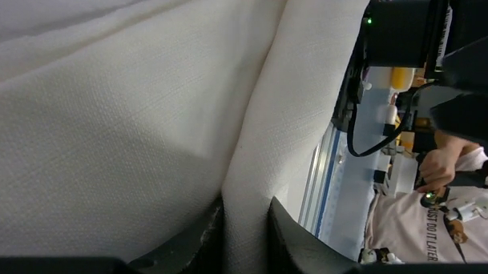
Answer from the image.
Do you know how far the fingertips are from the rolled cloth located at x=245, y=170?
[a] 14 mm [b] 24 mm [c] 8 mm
[b]
